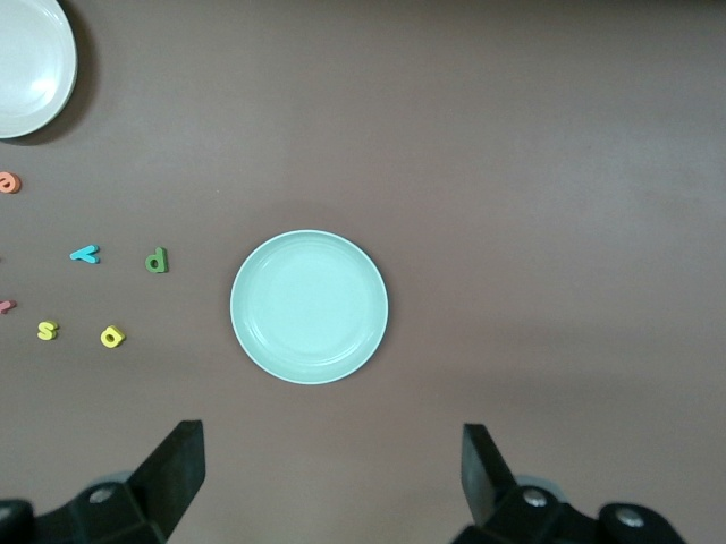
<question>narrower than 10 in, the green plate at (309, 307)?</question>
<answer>Yes</answer>
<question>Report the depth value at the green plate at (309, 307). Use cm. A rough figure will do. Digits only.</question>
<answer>57</answer>
